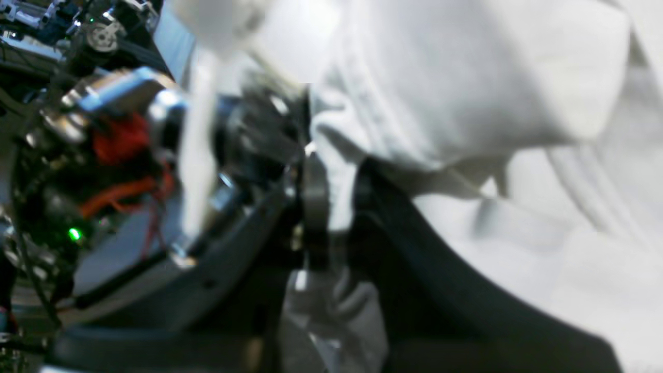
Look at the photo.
Operator: From the camera's point of view, which is nearer: the spot at pixel (201, 350) or the spot at pixel (438, 261)?
Robot: the spot at pixel (201, 350)
Operator: Depth reading at the spot at pixel (510, 330)? Write numbers in words.
Robot: forty-eight millimetres
Operator: For the log: distance between the spot at pixel (438, 261) and the spot at pixel (493, 301)? Write numbers in words.
Robot: thirteen millimetres
Operator: Distance of the spot at pixel (486, 317) from the lens? Write numbers in words.
Robot: fifty millimetres
Operator: i need the depth for the spot at pixel (493, 301)
Write numbers in words.
Robot: fifty-four millimetres
Operator: For the log: distance between the spot at pixel (486, 317) and the spot at pixel (201, 350)? Write numbers in words.
Robot: forty-seven millimetres
Operator: What depth would a depth sensor at the camera report for the spot at pixel (189, 354)? Write numbers in words.
Robot: thirty-eight millimetres
